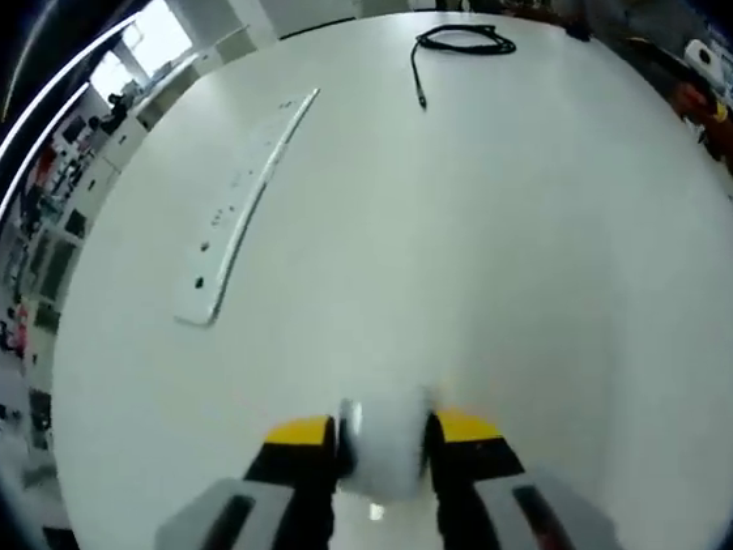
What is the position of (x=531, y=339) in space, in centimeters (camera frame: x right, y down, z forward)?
(9.0, 3.4, 12.9)

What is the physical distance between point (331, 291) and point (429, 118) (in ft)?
0.661

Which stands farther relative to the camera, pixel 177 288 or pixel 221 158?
pixel 221 158

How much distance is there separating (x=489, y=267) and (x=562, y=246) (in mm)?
57

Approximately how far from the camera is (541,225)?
15.8 cm

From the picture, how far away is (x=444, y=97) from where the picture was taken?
0.850 feet

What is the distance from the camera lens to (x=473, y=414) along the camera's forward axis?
11.9cm

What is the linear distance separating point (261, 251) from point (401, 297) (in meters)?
0.118

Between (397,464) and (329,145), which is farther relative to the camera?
(329,145)

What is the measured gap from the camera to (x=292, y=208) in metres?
0.221

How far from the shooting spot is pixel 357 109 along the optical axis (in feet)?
0.925

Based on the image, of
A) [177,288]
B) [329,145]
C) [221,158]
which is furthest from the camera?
[221,158]

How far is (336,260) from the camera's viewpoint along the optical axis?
184 millimetres

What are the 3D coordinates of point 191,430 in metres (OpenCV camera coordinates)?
(-0.133, 0.113, 0.150)

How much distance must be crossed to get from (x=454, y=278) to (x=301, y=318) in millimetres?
97

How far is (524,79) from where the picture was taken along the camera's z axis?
26.2 cm

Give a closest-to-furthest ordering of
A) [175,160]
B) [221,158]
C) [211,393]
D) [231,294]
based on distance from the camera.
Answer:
1. [211,393]
2. [231,294]
3. [221,158]
4. [175,160]

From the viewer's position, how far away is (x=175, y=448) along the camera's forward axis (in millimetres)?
145

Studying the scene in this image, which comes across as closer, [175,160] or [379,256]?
[379,256]

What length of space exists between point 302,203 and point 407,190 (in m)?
0.087

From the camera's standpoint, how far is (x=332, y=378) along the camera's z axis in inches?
5.80

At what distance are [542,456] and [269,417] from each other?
0.517ft

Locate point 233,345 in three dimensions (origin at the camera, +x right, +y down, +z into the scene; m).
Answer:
(-0.095, 0.048, 0.174)
